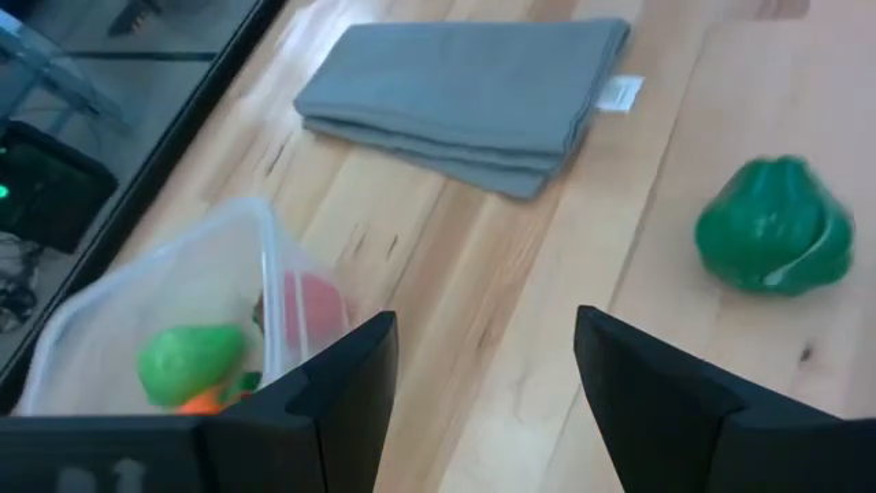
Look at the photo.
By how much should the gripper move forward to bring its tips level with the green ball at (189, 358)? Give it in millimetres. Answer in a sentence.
The gripper's remaining advance to be level with the green ball at (189, 358) is 130 millimeters.

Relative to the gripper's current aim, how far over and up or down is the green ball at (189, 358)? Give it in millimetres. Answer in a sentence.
The horizontal and vertical correction to target the green ball at (189, 358) is 163 millimeters left and 96 millimeters down.

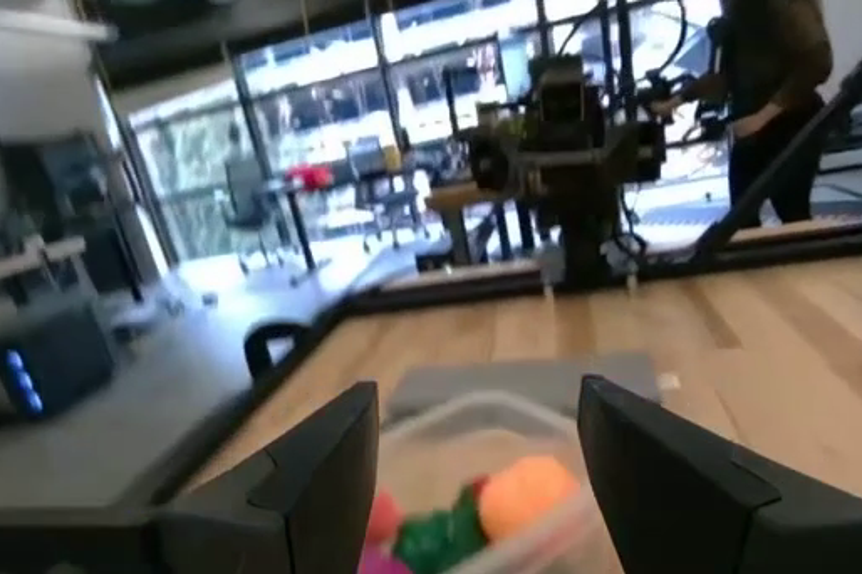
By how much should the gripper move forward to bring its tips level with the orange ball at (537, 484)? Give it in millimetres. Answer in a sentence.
The gripper's remaining advance to be level with the orange ball at (537, 484) is 136 millimeters.

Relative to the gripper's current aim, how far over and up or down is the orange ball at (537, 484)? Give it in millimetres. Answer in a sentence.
The horizontal and vertical correction to target the orange ball at (537, 484) is 47 millimeters right and 125 millimeters down.

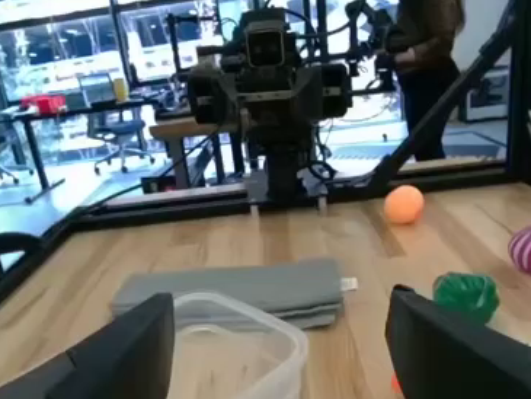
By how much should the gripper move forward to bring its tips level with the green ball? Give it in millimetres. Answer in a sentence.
The gripper's remaining advance to be level with the green ball is 255 millimeters.

